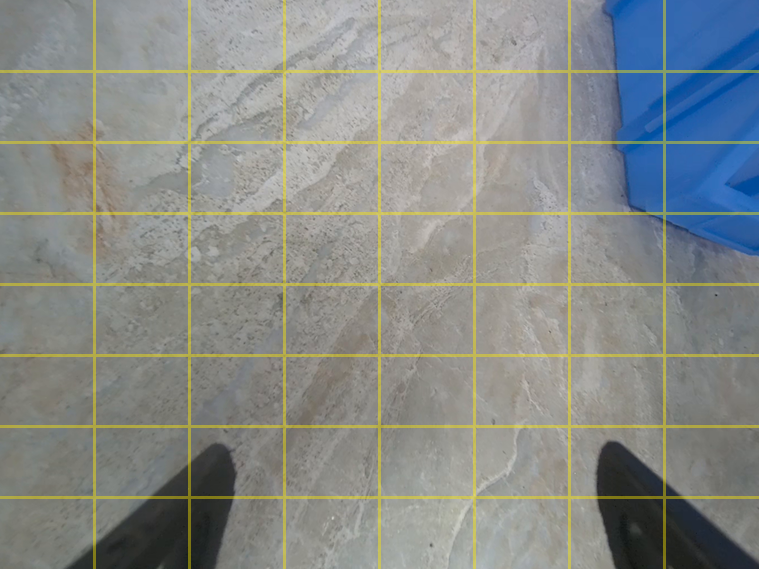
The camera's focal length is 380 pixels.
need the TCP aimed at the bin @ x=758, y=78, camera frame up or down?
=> Up
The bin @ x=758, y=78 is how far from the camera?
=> 20.2 cm
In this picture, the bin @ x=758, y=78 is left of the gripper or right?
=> Right
